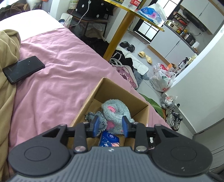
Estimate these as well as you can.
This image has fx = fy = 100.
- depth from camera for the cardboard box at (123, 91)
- about 27.1 cm
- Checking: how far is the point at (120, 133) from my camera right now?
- about 24.6 cm
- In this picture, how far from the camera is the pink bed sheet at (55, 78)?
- about 30.5 cm
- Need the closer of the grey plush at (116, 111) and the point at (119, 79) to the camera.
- the grey plush at (116, 111)
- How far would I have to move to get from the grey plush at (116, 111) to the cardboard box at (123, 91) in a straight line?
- about 5.7 cm
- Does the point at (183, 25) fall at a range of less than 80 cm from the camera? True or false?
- false
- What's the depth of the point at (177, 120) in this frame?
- about 101.1 cm
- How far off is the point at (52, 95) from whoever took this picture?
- about 27.0 cm
